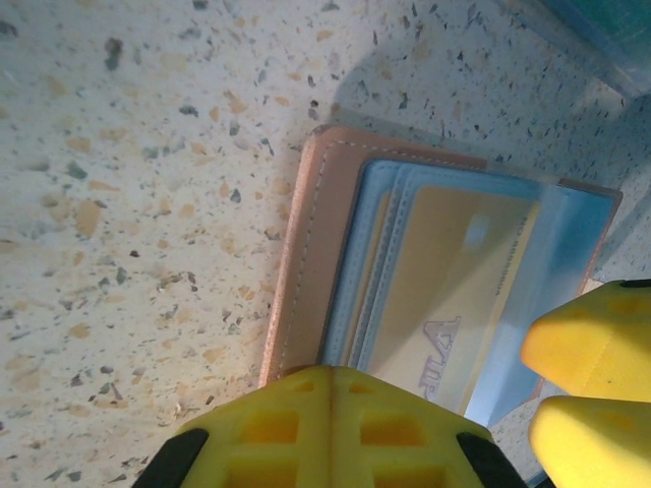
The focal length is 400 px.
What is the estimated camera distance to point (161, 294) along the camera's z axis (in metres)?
0.07

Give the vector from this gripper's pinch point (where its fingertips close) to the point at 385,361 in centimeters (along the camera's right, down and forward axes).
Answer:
(1.4, -0.4, 0.7)

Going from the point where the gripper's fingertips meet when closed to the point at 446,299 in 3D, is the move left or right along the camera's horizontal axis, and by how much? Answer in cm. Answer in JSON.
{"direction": "right", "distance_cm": 3.1}

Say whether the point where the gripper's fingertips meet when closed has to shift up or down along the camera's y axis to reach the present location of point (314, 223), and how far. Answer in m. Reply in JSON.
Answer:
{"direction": "up", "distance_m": 0.038}

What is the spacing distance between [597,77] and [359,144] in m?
0.11

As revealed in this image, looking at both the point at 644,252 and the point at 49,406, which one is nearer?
the point at 49,406

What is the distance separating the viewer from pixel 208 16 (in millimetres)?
61

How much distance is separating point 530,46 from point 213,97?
0.303 feet

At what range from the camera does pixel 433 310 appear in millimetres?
104

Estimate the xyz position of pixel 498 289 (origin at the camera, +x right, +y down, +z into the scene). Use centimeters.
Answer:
(5.3, 1.4, 12.0)

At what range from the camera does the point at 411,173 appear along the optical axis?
8.3 centimetres

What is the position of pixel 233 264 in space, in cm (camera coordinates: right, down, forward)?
(-1.8, 0.4, 7.9)

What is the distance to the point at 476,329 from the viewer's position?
12.0 cm

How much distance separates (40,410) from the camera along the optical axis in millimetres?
67

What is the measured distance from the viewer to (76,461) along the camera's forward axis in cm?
7.4

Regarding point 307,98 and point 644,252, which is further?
point 644,252

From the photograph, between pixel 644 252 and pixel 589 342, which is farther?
pixel 644 252

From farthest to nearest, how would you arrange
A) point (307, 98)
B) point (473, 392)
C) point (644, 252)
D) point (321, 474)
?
1. point (644, 252)
2. point (473, 392)
3. point (307, 98)
4. point (321, 474)

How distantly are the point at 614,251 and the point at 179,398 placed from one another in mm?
225

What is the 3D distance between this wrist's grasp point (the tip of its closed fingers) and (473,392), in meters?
0.07

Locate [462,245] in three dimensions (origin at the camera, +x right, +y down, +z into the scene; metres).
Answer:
(0.035, 0.001, 0.101)

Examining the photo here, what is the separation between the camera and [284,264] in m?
0.08

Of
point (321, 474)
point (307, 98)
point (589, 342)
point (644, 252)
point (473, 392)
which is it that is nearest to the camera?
point (321, 474)

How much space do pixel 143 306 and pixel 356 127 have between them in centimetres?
5.5

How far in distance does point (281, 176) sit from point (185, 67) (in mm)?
26

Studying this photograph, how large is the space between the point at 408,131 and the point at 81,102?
0.07 m

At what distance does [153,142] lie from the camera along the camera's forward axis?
2.48 inches
